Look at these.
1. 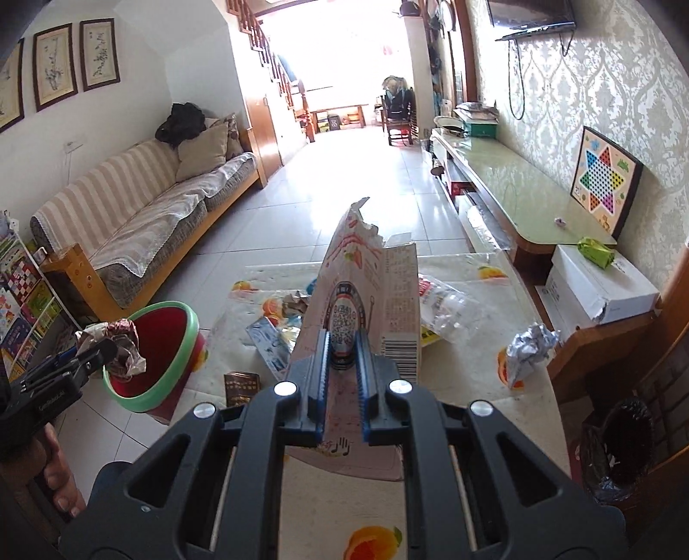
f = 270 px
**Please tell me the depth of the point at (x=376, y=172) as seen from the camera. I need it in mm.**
Approx. 2204 millimetres

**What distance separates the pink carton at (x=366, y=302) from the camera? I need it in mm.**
Approx. 138 millimetres

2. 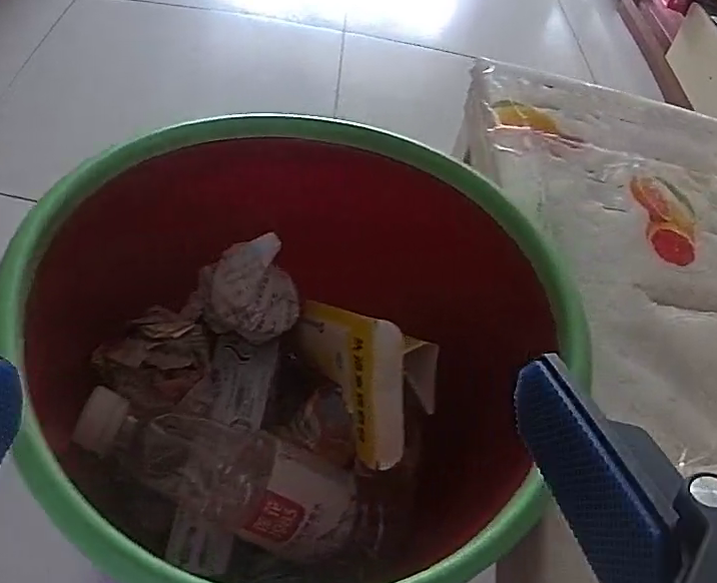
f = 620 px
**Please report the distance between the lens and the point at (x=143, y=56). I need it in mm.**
Approx. 1025 millimetres

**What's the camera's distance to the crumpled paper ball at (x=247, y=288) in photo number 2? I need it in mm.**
Approx. 319 millimetres

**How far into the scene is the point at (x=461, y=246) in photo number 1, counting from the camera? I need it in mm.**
Approx. 1220 millimetres

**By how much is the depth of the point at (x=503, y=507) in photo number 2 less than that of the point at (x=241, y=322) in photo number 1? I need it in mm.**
205 millimetres

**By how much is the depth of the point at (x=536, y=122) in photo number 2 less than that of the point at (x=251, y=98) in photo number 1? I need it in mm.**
1620 millimetres

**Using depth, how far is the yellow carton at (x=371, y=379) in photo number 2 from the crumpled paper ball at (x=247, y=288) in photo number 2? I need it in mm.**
Approx. 85 millimetres

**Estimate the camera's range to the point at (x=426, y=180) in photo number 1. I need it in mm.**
Approx. 1926 millimetres

